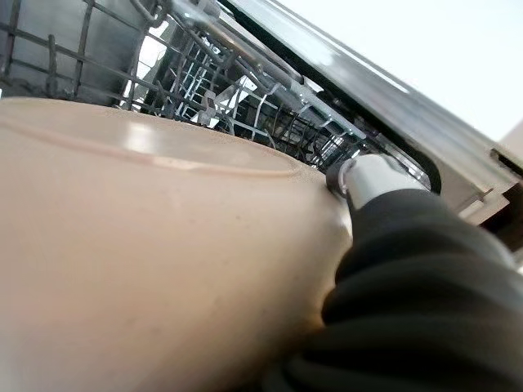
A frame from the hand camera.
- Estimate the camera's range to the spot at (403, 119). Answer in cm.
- 22cm.
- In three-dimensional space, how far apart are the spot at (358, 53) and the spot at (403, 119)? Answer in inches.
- 3in.
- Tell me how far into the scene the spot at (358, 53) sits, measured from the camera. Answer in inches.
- 9in.
